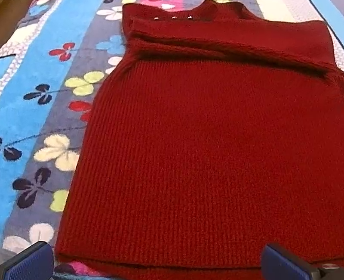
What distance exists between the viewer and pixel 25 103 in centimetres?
49.2

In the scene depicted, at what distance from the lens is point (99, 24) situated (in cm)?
67.4

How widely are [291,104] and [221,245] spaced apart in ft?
0.93

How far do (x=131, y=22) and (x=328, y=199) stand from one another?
48.1 cm

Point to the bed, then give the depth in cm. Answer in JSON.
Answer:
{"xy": [5, 120], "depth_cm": 46.5}

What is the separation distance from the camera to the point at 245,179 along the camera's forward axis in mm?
418

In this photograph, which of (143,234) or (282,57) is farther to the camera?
(282,57)

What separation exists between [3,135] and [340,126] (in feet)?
1.80

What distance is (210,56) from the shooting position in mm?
578

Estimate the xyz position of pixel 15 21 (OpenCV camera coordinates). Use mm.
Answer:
(-893, -704, 1604)

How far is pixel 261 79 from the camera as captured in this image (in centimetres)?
55.2

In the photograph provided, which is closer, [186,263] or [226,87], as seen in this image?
[186,263]

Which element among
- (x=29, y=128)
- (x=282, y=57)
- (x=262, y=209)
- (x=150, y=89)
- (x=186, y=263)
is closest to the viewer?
(x=186, y=263)

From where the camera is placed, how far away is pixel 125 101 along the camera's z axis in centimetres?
49.0

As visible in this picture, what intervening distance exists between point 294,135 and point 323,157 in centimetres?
5.7

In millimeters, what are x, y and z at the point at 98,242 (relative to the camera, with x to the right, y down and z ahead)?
(-85, 116, 347)

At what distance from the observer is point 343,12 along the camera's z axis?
885mm

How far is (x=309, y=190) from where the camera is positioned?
0.41 m
